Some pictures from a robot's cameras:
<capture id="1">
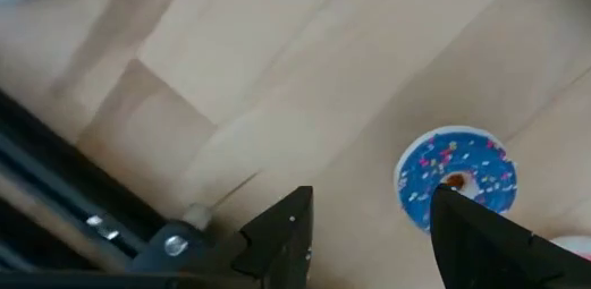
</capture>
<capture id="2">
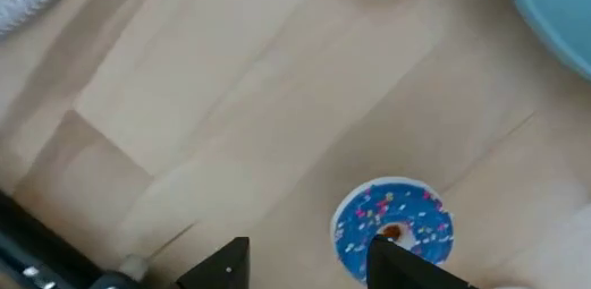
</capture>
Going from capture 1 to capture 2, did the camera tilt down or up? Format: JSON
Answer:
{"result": "up"}
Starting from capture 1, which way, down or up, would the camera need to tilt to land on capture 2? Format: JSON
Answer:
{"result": "up"}
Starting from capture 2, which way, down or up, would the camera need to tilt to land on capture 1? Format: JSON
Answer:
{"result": "down"}
